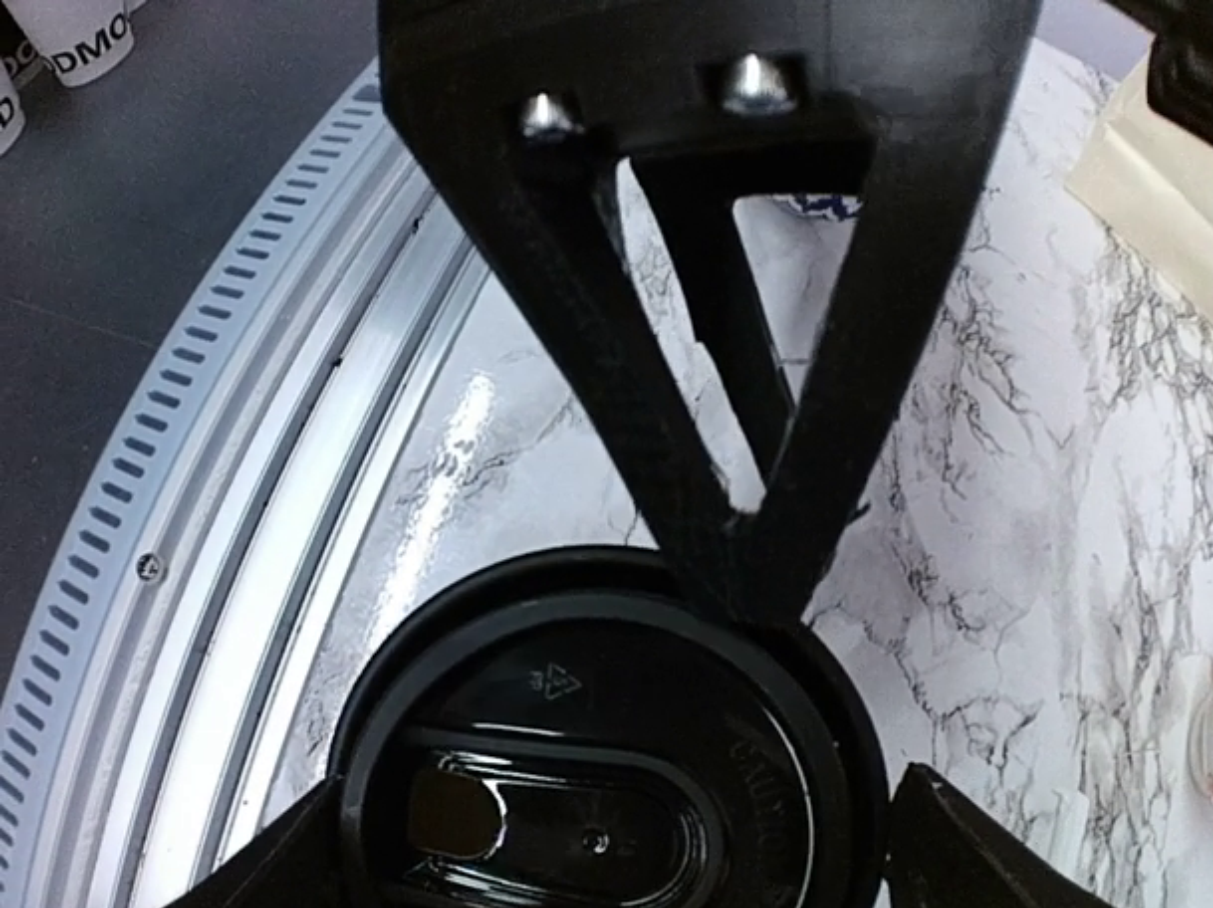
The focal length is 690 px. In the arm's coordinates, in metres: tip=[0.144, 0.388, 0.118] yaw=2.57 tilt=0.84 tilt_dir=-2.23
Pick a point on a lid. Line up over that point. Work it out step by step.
Lid: pixel (586, 767)
Spot straight below the gripper: (628, 822)
Offset right in the image ≈ -0.007 m
Offset up in the image ≈ 0.009 m
Image right, in the arm's axes = (cos(yaw), sin(yaw)) = (cos(2.57), sin(2.57)) = (-0.841, 0.541)
Image up, in the arm's axes = (-sin(yaw), cos(yaw)) = (-0.541, -0.841)
Move = offset right × image right + offset up × image up = -0.007 × (-0.841, 0.541) + 0.009 × (-0.541, -0.841) = (0.001, -0.011) m
Target = tip + move = (0.144, 0.388) + (0.001, -0.011) = (0.145, 0.377) m
Length of the move = √(0.001² + (-0.011)²) = 0.011 m
Already lined up (within 0.02 m)? 0.011 < 0.02, so yes
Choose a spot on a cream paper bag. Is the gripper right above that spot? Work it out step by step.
Cream paper bag: pixel (1188, 208)
Spot straight below the gripper: (628, 822)
Offset right in the image ≈ 0.327 m
Offset up in the image ≈ 0.248 m
Image right, in the arm's axes = (cos(yaw), sin(yaw)) = (cos(2.57), sin(2.57)) = (-0.841, 0.541)
Image up, in the arm's axes = (-sin(yaw), cos(yaw)) = (-0.541, -0.841)
Move = offset right × image right + offset up × image up = 0.327 × (-0.841, 0.541) + 0.248 × (-0.541, -0.841) = (-0.409, -0.032) m
Target = tip + move = (0.144, 0.388) + (-0.409, -0.032) = (-0.265, 0.356) m
Length of the move = √((-0.409)² + (-0.032)²) = 0.410 m
Lined up (within 0.02 m)? 0.410 ≥ 0.02, so no
